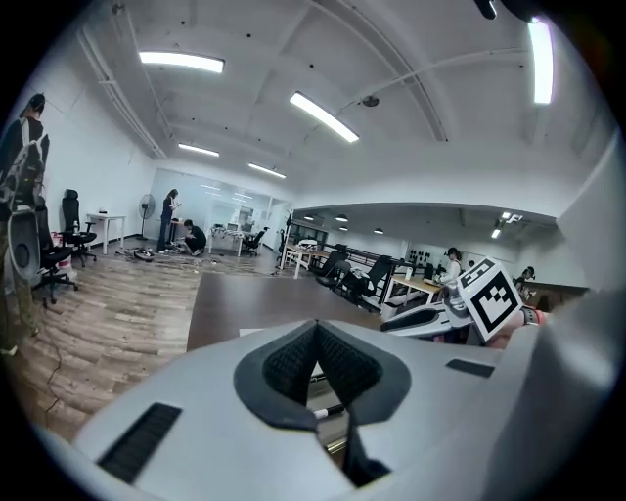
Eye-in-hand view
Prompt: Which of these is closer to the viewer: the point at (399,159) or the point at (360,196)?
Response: the point at (399,159)

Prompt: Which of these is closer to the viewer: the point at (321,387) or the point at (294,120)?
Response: the point at (321,387)

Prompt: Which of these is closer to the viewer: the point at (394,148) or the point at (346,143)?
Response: the point at (394,148)

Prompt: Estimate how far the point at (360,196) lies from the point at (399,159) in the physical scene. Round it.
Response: around 1.1 m

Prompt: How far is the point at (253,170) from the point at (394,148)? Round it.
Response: around 4.4 m

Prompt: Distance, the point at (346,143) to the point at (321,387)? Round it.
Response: around 4.0 m

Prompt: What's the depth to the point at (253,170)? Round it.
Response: around 4.6 m

